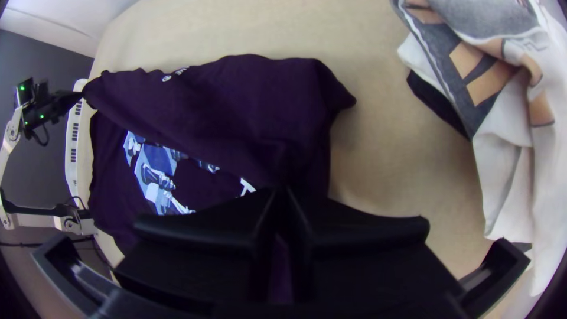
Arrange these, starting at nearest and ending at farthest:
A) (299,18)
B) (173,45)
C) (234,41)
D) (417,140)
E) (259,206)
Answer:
1. (259,206)
2. (417,140)
3. (299,18)
4. (234,41)
5. (173,45)

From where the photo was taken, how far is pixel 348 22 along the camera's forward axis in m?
0.163

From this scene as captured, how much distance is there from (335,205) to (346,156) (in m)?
0.098

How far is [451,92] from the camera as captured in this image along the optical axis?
0.092 metres

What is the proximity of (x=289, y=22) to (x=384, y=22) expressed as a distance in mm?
94

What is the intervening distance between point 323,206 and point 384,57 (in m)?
0.146

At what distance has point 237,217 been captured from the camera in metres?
0.053

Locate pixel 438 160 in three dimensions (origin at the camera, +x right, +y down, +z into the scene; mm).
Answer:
(125, 20, 128)

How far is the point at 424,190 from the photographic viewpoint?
0.130 metres

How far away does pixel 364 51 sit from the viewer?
0.157 m

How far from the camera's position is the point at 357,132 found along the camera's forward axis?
0.155 meters

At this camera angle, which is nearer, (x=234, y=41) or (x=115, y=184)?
(x=234, y=41)

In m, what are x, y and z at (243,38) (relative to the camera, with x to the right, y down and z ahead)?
(-0.045, -0.108, 0.203)

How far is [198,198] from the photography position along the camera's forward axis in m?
0.189

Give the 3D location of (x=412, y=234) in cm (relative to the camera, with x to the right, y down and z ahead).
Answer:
(3.2, 2.5, 3.8)

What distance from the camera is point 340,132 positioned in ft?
0.524

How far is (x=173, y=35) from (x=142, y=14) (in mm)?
223

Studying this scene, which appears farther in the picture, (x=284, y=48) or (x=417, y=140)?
(x=284, y=48)

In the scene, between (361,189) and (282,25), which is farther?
(282,25)

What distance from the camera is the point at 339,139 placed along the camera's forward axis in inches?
6.27

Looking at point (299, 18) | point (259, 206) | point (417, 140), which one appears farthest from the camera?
point (299, 18)

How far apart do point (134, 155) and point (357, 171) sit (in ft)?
1.032

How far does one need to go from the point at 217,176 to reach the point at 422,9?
0.207m
